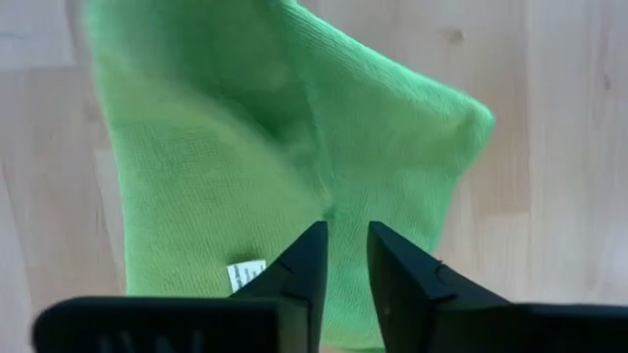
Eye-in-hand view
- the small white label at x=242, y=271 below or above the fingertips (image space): below
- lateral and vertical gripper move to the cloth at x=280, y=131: 3.2 cm to the left, 1.8 cm up
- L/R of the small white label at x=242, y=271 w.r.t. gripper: left
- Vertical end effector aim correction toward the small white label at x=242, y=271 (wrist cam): down
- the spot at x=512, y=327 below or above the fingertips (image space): below
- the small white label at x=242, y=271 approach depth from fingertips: 6.8 cm
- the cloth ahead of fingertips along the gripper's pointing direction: 8.7 cm
